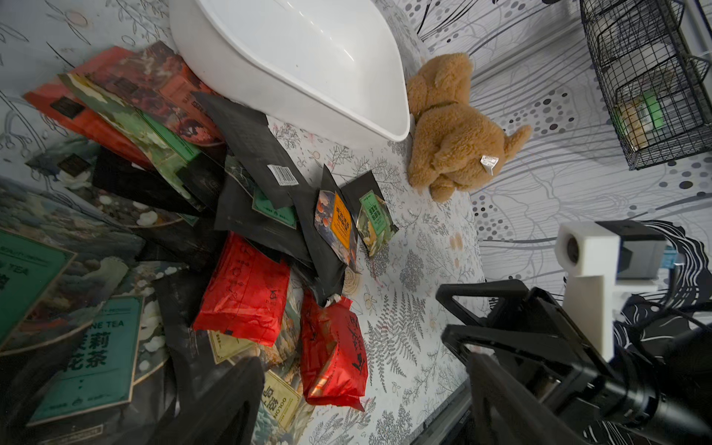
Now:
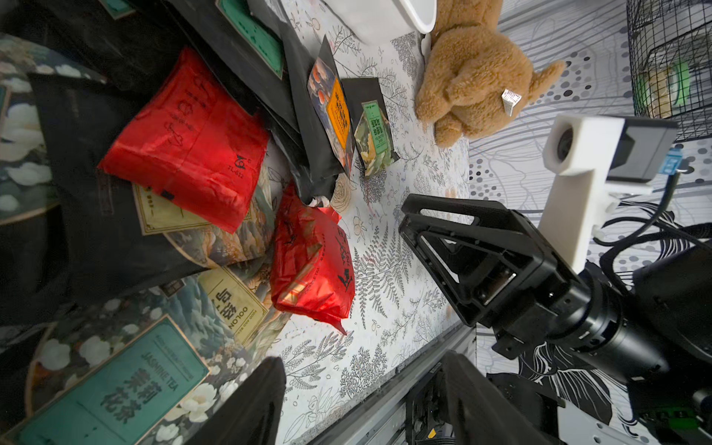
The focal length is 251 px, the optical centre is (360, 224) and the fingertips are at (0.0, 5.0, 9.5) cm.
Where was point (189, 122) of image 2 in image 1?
[240, 280]
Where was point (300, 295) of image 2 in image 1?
[324, 387]
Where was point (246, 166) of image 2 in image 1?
[277, 295]
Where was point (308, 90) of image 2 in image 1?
[315, 225]
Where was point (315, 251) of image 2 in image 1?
[332, 348]
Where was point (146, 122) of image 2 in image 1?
[215, 291]
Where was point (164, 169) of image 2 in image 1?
[227, 317]
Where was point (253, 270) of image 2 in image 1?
[287, 366]
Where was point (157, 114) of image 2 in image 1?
[221, 283]
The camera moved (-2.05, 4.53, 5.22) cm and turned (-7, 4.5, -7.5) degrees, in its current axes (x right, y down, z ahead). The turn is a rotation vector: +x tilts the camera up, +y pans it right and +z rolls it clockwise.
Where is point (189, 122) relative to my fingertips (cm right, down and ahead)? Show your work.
Same point in image 1: (240, 280)
Lens distortion: small, but non-square pixels can throw off triangulation
Depth by eye ≈ 10.9 cm
Right of the camera ≈ -7.5 cm
Down from the camera ≈ -4.2 cm
Offset = (right, down, depth) − fingertips = (-7.5, -4.2, 10.9) − (0.0, 5.0, 9.5) = (-7.5, -9.2, 1.4) cm
Would the fingertips close on that exact spot? no
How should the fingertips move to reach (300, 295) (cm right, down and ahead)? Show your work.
Same point in image 1: (324, 387)
Lens distortion: small, but non-square pixels can throw off triangulation
Depth by eye ≈ 14.0 cm
Right of the camera ≈ -3.3 cm
Down from the camera ≈ 3.7 cm
Offset = (right, down, depth) − fingertips = (-3.3, 3.7, 14.0) − (0.0, 5.0, 9.5) = (-3.3, -1.3, 4.5) cm
Would the fingertips close on that exact spot? no
